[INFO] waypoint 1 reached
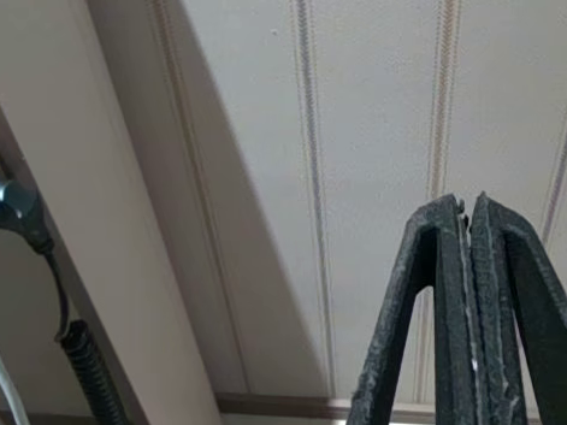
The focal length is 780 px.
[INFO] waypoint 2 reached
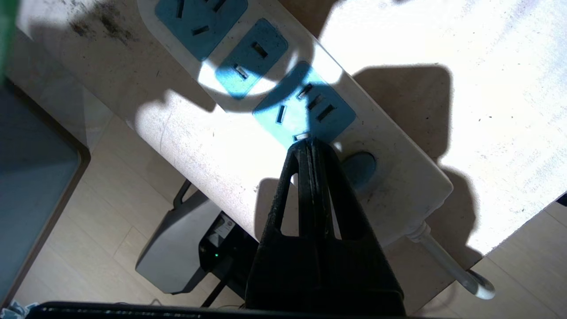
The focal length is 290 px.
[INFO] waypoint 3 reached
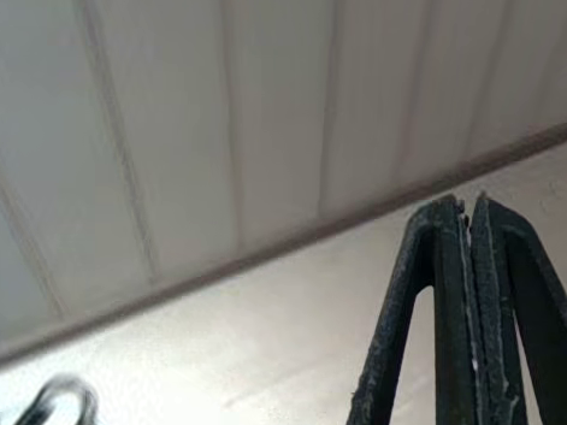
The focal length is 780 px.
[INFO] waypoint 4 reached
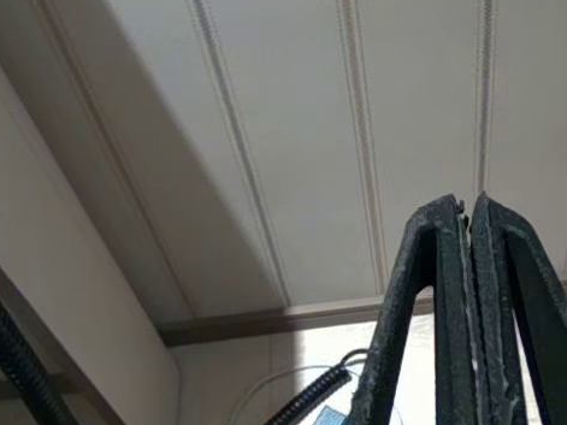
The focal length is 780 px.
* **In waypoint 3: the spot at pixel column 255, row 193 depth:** 34.3 inches
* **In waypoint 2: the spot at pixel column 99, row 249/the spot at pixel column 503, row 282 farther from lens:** the spot at pixel column 99, row 249
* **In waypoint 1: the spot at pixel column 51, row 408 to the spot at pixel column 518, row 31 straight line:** 36.7 inches
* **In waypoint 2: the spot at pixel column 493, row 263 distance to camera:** 33.1 inches
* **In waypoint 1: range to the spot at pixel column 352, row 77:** 27.4 inches
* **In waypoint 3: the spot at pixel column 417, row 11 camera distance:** 29.2 inches
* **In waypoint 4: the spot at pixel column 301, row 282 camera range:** 39.3 inches
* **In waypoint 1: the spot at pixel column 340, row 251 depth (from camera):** 34.8 inches
